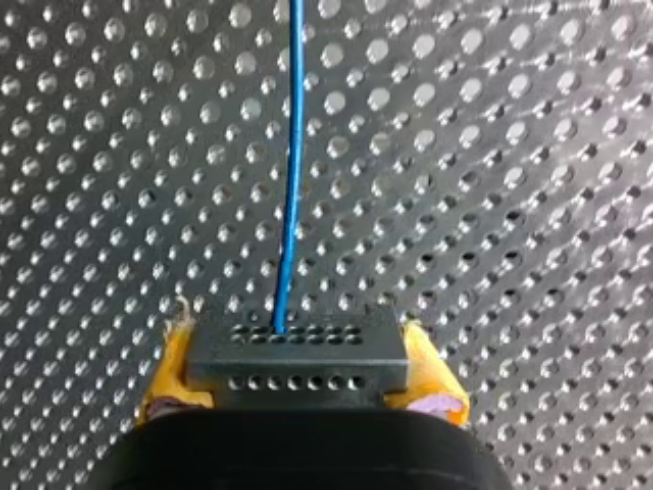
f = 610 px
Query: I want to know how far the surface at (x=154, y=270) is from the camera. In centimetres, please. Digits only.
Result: 32.7
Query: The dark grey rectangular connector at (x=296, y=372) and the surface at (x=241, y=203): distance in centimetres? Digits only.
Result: 20.7
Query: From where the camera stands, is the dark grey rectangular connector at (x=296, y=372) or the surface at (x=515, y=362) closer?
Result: dark grey rectangular connector at (x=296, y=372)
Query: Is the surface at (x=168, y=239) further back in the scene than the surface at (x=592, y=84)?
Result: yep
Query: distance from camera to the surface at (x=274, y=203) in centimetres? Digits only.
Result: 30.7
